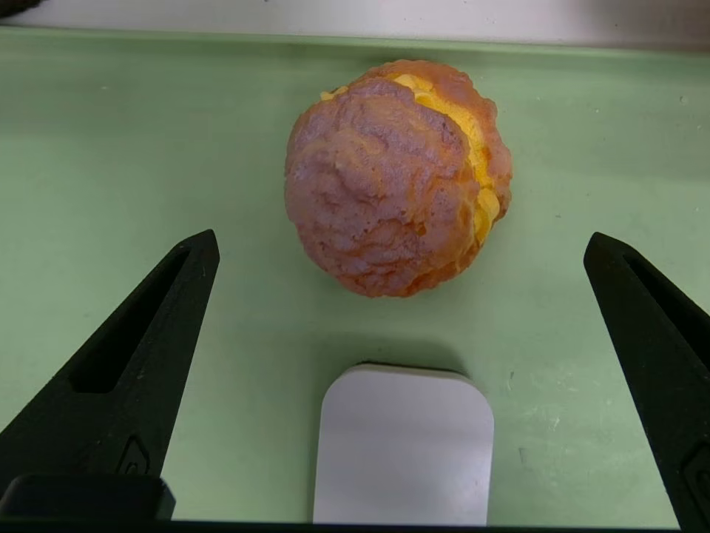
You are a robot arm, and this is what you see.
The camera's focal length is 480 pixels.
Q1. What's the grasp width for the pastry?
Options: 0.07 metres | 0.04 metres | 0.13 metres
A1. 0.07 metres

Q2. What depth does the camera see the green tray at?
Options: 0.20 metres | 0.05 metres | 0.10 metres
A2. 0.20 metres

